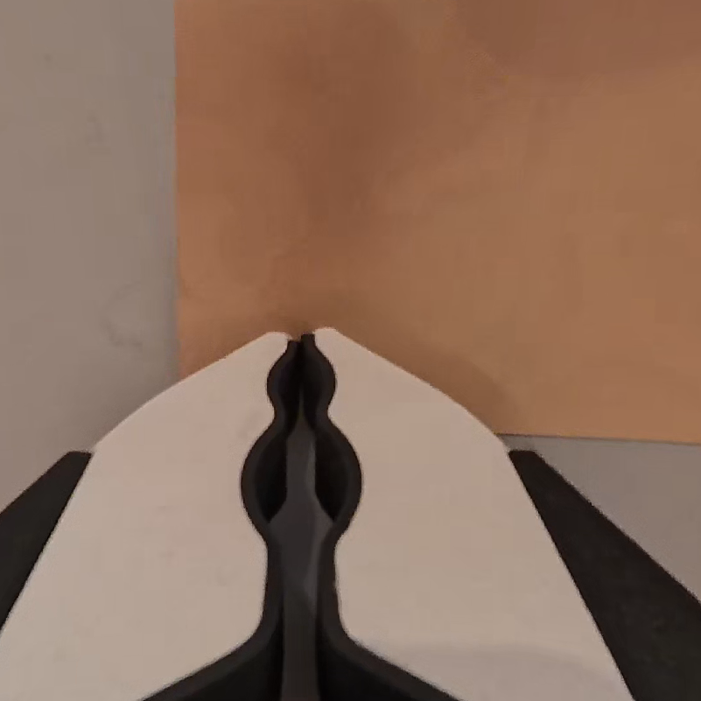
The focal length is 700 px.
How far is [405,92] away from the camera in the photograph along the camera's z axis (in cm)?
14.9

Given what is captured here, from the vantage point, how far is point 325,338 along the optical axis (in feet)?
0.397

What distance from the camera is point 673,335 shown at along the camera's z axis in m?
0.143

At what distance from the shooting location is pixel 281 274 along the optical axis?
0.486ft

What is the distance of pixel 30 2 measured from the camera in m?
0.159

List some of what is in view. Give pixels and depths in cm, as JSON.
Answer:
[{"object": "tan paper sheet", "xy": [606, 190], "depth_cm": 14.8}]

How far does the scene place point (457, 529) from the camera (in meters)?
0.082

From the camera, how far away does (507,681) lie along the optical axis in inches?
2.58

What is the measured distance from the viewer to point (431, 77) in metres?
0.149
